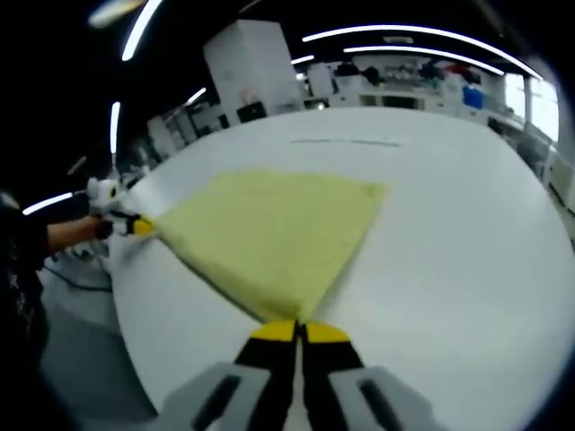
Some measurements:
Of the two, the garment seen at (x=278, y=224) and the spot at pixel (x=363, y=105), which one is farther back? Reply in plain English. Of the garment seen at (x=278, y=224) and the spot at pixel (x=363, y=105), the more remote from the camera is the spot at pixel (x=363, y=105).
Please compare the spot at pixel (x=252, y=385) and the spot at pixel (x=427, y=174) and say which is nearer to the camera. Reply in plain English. Of the two, the spot at pixel (x=252, y=385) and the spot at pixel (x=427, y=174), the one nearest the camera is the spot at pixel (x=252, y=385).
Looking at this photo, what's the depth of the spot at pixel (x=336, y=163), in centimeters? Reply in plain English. The camera sees the spot at pixel (x=336, y=163) at a depth of 32.4cm.
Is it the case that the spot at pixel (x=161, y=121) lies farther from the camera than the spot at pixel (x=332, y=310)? yes
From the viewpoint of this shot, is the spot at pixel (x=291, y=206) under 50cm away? yes
